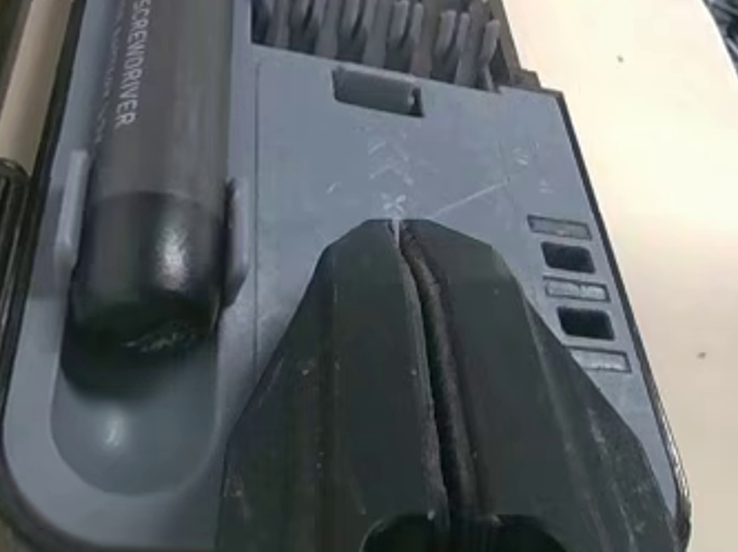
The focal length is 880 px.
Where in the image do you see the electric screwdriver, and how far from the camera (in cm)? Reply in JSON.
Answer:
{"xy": [154, 45], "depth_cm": 11.1}

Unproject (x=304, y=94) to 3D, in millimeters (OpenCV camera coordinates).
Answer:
(-10, -27, 127)

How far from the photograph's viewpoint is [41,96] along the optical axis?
0.404 ft

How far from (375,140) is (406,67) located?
0.02 m

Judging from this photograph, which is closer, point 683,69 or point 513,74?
point 513,74

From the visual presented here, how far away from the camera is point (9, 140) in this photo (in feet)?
0.38

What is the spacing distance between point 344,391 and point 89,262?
0.132ft

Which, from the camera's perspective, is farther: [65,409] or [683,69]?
[683,69]

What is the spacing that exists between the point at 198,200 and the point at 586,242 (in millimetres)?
58

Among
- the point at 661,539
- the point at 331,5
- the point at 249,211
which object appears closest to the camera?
the point at 661,539

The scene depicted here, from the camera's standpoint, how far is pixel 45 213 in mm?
100

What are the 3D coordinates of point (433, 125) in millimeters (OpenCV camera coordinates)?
(10, -23, 133)

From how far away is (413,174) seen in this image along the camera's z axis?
0.411 feet

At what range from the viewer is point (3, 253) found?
98mm

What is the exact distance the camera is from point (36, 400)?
0.09 metres

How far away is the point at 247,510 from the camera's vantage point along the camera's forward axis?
0.06 m

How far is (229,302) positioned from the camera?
0.328 ft

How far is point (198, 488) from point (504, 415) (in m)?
0.04
